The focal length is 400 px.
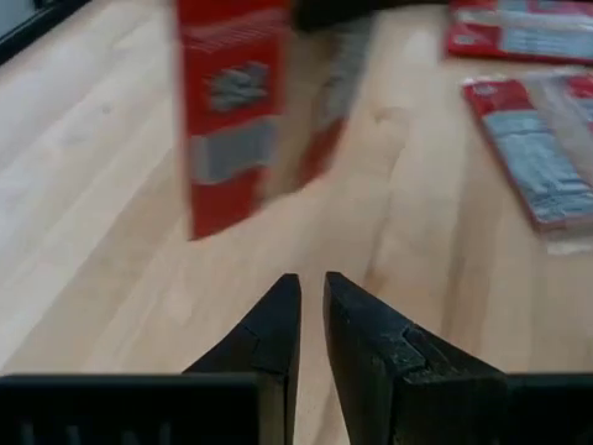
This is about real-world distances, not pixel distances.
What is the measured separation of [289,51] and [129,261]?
193 mm

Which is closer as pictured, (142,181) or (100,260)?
(100,260)

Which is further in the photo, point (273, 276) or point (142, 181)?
point (142, 181)

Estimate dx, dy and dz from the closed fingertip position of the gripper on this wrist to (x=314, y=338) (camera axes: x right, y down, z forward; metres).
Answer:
(0.006, 0.047, 0.122)

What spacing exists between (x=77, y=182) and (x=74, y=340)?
0.15 m

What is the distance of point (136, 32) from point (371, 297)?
21.16 inches

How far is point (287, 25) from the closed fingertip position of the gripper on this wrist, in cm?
9.8

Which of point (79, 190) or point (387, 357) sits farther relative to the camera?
point (79, 190)

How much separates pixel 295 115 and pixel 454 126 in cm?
21.6

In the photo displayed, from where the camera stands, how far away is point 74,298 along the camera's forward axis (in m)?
0.26

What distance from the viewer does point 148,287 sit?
0.855 feet

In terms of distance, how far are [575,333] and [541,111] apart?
18.4 centimetres

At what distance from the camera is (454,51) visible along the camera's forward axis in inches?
15.92

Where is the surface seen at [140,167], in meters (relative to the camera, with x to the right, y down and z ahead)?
(-0.135, -0.048, 0.338)

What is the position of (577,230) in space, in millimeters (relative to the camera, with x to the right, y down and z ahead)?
(177, 5, 261)

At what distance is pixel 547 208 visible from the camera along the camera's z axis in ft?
0.88

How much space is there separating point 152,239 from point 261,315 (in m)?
0.23

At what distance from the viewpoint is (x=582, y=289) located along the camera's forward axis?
241 mm

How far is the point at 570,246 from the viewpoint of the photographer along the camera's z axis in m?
0.26

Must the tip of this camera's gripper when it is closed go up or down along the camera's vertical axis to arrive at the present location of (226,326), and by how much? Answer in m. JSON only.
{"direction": "down", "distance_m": 0.043}

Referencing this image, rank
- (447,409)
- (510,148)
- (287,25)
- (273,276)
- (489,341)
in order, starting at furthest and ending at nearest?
(510,148), (273,276), (489,341), (287,25), (447,409)

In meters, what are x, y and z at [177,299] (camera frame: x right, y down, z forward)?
(-0.077, 0.050, 0.253)

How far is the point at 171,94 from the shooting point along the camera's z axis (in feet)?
1.34

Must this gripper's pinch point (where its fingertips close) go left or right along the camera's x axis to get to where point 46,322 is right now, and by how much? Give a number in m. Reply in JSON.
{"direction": "left", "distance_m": 0.166}

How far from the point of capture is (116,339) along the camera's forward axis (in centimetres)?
23.8

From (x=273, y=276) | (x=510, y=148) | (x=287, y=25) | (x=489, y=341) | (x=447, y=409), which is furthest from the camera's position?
(x=510, y=148)

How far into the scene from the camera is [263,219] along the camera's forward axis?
29.2 cm
